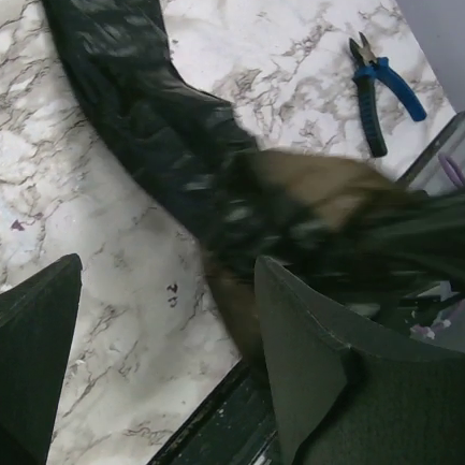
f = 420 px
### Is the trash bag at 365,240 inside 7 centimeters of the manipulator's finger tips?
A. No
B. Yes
A. No

